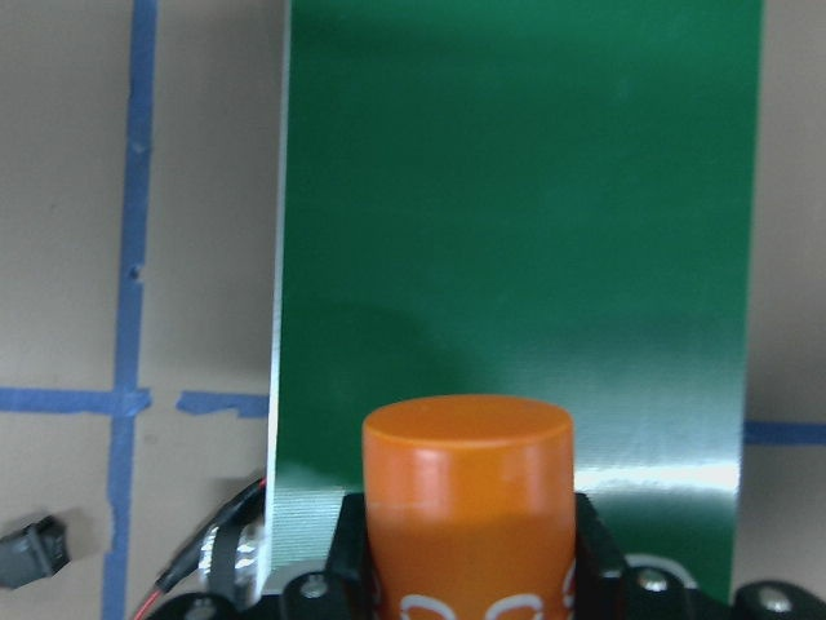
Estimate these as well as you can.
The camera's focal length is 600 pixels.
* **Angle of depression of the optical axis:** 86 degrees
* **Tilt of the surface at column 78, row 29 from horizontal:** 0 degrees
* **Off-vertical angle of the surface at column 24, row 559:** 85 degrees
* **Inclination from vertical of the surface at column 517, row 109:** 90 degrees
